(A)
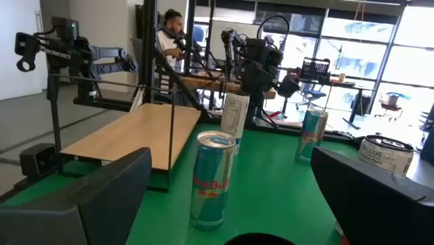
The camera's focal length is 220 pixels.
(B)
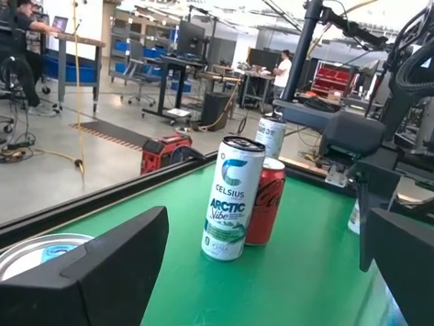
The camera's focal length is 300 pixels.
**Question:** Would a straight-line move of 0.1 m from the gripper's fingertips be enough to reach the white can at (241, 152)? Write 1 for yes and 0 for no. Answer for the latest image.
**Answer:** 0

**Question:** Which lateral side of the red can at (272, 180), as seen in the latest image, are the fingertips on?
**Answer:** Left

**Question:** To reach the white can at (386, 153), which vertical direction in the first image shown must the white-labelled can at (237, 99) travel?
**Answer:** Down

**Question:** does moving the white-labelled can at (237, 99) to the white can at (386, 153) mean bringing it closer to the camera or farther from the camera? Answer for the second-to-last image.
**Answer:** Closer

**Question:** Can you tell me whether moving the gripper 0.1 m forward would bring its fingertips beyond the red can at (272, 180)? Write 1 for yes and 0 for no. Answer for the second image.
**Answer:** 0

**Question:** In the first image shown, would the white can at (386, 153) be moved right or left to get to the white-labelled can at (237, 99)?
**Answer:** Left

